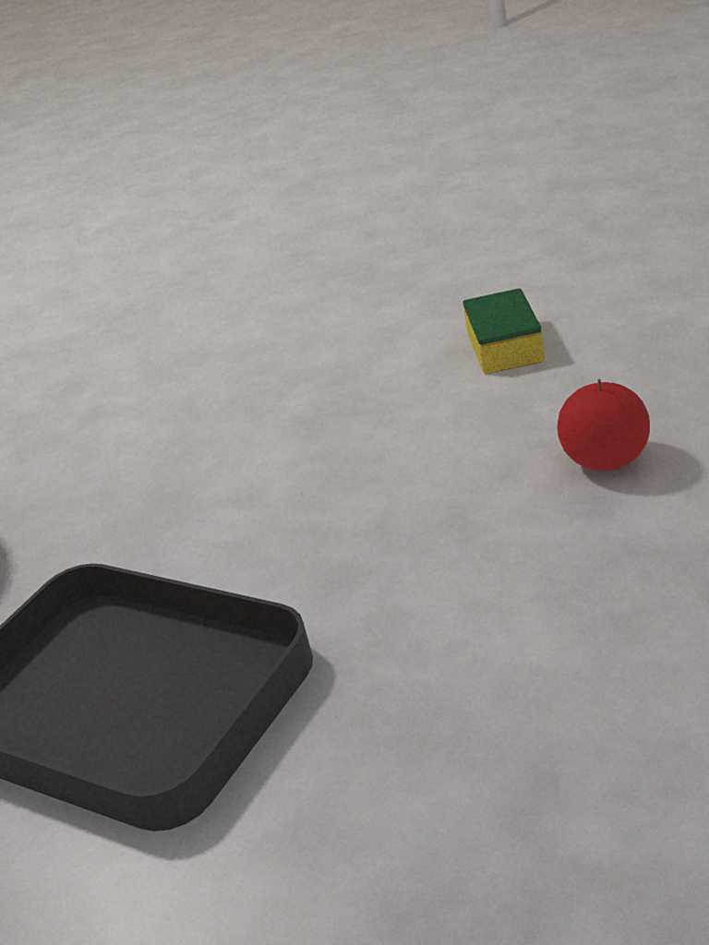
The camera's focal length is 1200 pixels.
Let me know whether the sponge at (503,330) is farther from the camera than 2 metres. no
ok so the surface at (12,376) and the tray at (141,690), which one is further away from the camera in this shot the surface at (12,376)
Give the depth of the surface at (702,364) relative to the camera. roughly 1.118 metres
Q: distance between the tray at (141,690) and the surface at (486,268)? roughly 0.710 metres
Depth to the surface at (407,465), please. roughly 1.069 metres
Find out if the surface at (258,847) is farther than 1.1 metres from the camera no
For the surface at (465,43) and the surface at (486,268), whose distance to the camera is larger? the surface at (465,43)
